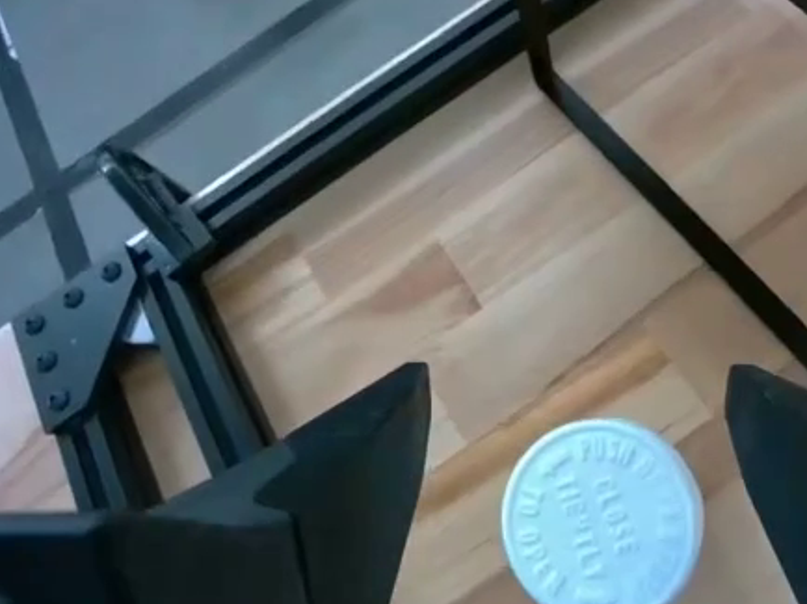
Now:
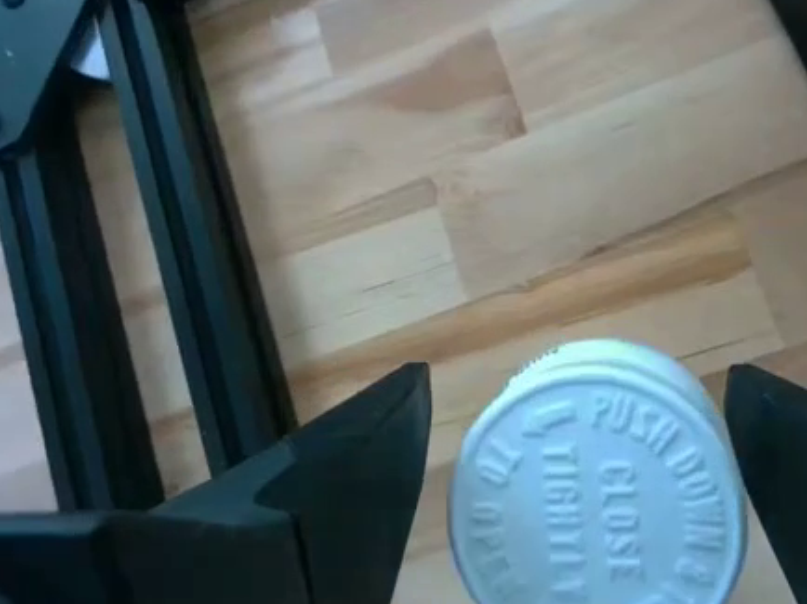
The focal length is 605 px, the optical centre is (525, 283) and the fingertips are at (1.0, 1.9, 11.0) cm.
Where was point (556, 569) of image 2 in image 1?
[583, 561]
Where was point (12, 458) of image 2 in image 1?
out of view
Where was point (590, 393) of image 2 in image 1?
[576, 438]
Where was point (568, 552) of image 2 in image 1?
[588, 547]
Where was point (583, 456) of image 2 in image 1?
[581, 480]
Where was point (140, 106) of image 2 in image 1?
[182, 356]
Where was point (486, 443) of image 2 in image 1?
[520, 490]
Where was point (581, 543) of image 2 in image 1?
[594, 539]
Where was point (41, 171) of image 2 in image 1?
[104, 428]
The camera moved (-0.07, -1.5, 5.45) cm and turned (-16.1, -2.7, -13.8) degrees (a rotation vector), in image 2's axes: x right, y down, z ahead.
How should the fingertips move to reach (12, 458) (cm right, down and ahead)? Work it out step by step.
Match in image 1: out of view, so can't triangulate
Depth ≈ 19.9 cm
Right of the camera ≈ -17.2 cm
Down from the camera ≈ 5.8 cm
From the fingertips = (right, down, depth) - fingertips = (-17.2, 5.8, 19.9) - (1.0, 1.9, 11.0) = (-18.2, 3.9, 8.9) cm
Between the fingers? no
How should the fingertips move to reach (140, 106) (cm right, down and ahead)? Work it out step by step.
Match in image 1: (182, 356)
Lens distortion: small
Corrected for the turn = (182, 356) rotated by (16.1, 2.7, 13.8) degrees = (224, 106)
Disparity in x = 224 - 140 = 84 px
Pixels from centre = 224 - 525 = -301 px
Depth = (focal length × move right - pixels from centre × move ahead) / disparity = (605 × (-0.07) - (-301) × 5.45) / 84 = (-42.35 - (-1640.45)) / 84 = 1598.1 / 84 = 19.0 cm
Right of the camera ≈ -12.3 cm
Down from the camera ≈ -5.6 cm
From the fingertips = (right, down, depth) - fingertips = (-12.3, -5.6, 19.0) - (1.0, 1.9, 11.0) = (-13.3, -7.5, 8.0) cm
Between the fingers? no
